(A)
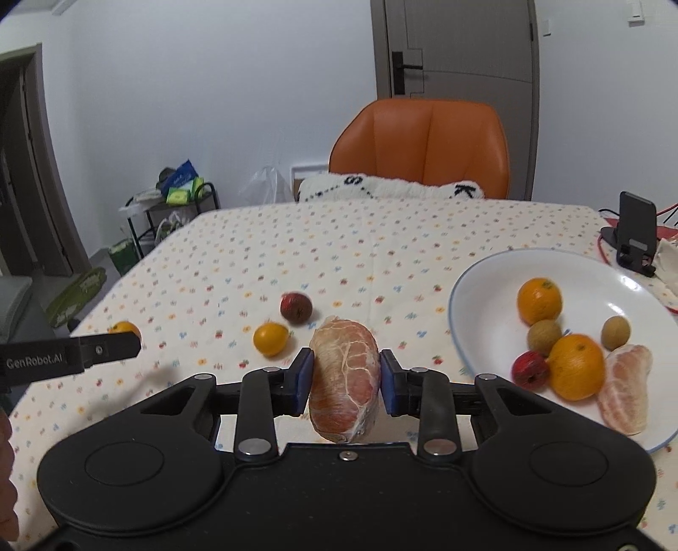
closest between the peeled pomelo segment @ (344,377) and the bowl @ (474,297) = peeled pomelo segment
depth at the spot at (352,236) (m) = 0.395
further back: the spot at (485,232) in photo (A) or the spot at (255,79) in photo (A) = spot at (255,79) in photo (A)
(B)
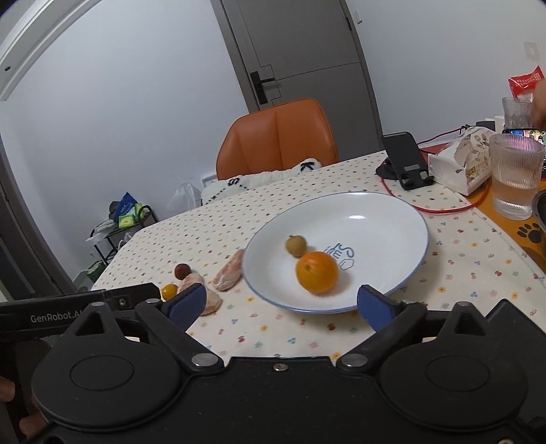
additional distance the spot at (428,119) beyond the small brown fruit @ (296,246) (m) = 0.754
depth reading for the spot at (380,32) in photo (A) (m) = 1.237
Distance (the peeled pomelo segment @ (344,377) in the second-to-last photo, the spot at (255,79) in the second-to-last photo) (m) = 1.806
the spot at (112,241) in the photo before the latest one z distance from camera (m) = 2.114
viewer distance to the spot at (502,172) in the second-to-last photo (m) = 0.599
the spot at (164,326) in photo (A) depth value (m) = 0.268
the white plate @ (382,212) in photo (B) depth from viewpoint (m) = 0.309
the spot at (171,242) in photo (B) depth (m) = 0.494
